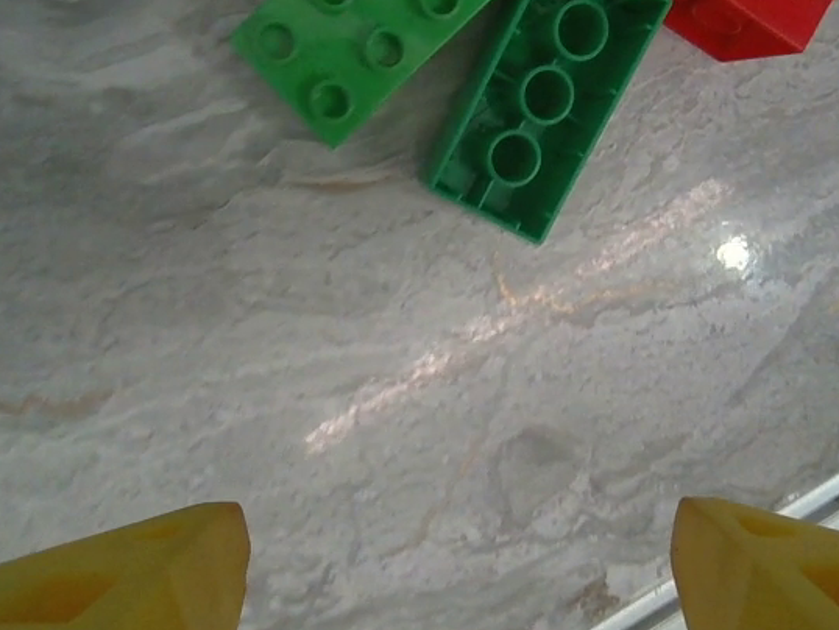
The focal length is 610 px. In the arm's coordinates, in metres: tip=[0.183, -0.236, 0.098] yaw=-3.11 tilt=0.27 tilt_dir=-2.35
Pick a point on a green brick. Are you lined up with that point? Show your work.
Green brick: at (373, 3)
Spot straight below the gripper: (398, 349)
Error right in the picture ~ -0.005 m
Error up in the picture ~ 0.086 m
Picture right, in the arm's axes = (cos(yaw), sin(yaw)) = (cos(-3.11), sin(-3.11)) = (-1.000, -0.032)
Picture up, in the arm's axes = (-sin(yaw), cos(yaw)) = (0.032, -1.000)
Move = error right * picture right + error up * picture up = -0.005 * (-1.000, -0.032) + 0.086 * (0.032, -1.000) = (0.008, -0.086) m
Goal = tip + move = (0.183, -0.236) + (0.008, -0.086) = (0.191, -0.322) m
Length of the move = sqrt(0.008**2 + (-0.086)**2) = 0.086 m
Lined up (within 0.02 m)? 0.086 >= 0.02, so no
